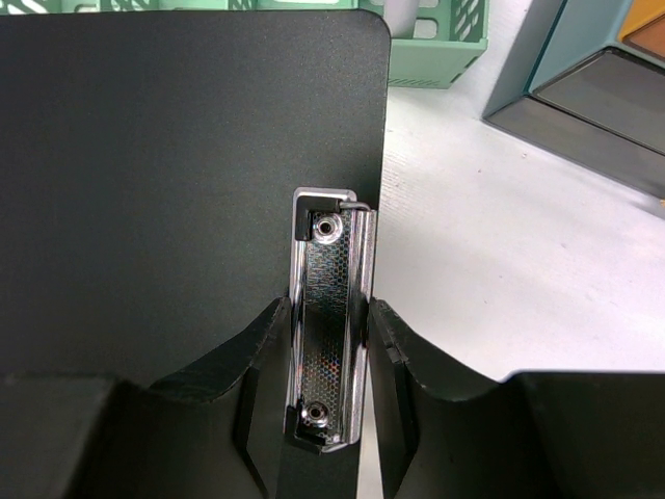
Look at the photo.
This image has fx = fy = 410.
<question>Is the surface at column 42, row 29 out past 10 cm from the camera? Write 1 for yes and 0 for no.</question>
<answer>1</answer>
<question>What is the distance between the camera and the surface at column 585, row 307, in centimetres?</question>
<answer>35.8 cm</answer>
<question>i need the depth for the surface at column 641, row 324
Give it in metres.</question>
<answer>0.359 m</answer>
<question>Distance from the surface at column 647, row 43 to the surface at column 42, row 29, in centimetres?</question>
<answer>24.9 cm</answer>
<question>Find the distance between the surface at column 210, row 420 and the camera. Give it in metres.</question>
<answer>0.043 m</answer>
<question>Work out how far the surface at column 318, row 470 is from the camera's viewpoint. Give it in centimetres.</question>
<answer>16.0 cm</answer>
